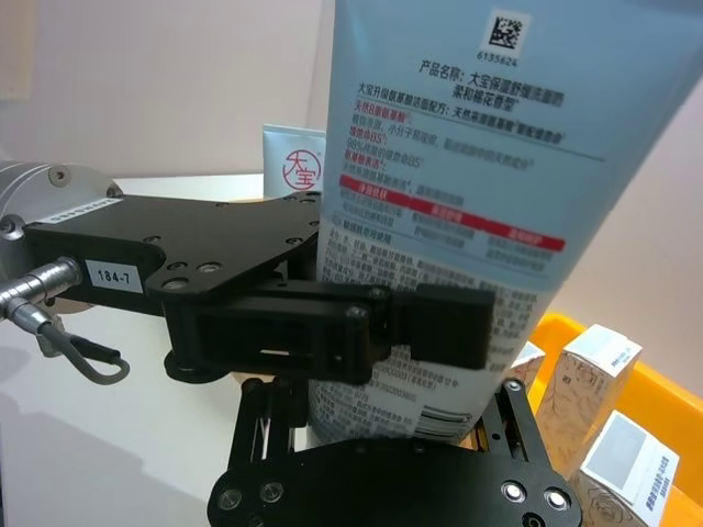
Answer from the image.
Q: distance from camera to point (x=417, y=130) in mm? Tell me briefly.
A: 82 millimetres from the camera.
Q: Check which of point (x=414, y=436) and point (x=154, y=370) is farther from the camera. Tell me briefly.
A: Point (x=154, y=370) is the more distant one.
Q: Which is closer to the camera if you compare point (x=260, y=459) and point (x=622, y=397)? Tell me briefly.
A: Point (x=260, y=459) is closer.
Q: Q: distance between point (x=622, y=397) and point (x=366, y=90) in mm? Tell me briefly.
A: Estimated: 379 millimetres.
